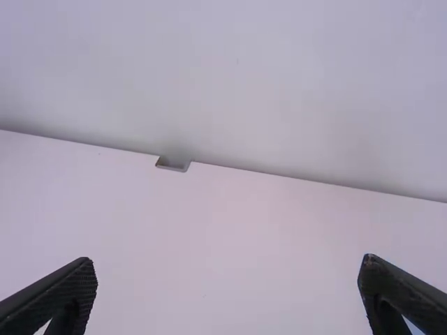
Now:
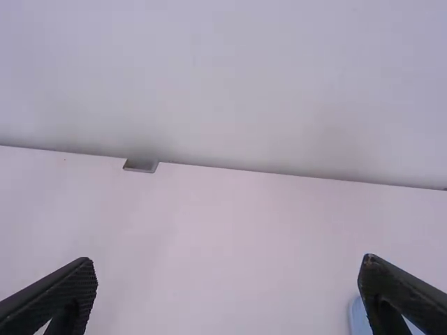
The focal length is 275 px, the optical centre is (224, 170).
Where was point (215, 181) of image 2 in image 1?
[247, 184]
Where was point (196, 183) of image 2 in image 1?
[228, 185]
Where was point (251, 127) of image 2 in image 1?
[287, 132]
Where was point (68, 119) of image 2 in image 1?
[107, 115]
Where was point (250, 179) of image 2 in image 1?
[282, 184]
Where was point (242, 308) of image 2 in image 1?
[272, 314]
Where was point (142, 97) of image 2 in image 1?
[181, 97]
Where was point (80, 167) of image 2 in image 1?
[116, 162]
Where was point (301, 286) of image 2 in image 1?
[332, 297]
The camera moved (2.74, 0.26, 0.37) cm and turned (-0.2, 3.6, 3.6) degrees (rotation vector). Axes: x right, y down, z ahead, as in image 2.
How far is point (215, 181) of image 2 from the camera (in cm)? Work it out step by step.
Match in image 1: (247, 184)
Lens distortion: small
With the camera's turn undone = (247, 184) rotated by (0.2, -3.6, -3.6) degrees = (230, 182)
Disparity in x = 230 - 215 = 15 px
Pixels from centre = 230 - 224 = 6 px
Depth = (focal length * move right - pixels from centre * move ahead) / disparity = (275 * 2.74 - 6 * 0.37) / 15 = (753.5 - 2.22) / 15 = 751.28 / 15 = 50.1 cm
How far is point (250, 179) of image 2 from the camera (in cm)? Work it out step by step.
Match in image 1: (282, 184)
Lens distortion: small
With the camera's turn undone = (282, 184) rotated by (0.2, -3.6, -3.6) degrees = (265, 180)
Disparity in x = 265 - 250 = 15 px
Pixels from centre = 265 - 224 = 41 px
Depth = (focal length * move right - pixels from centre * move ahead) / disparity = (275 * 2.74 - 41 * 0.37) / 15 = (753.5 - 15.17) / 15 = 738.33 / 15 = 49.2 cm
